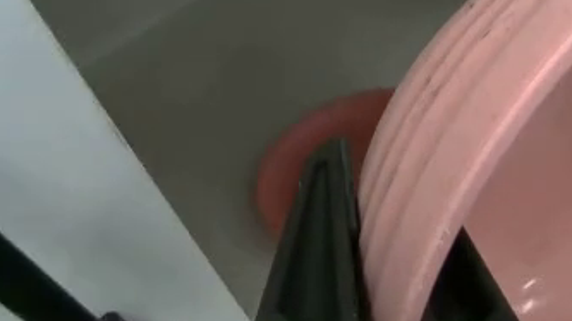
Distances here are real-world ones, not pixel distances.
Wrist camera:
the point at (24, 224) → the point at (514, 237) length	0.117 m
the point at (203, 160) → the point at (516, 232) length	0.343 m
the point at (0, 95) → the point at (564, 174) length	0.129 m
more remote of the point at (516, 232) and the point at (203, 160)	The point at (203, 160)
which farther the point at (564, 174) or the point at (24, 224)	The point at (564, 174)
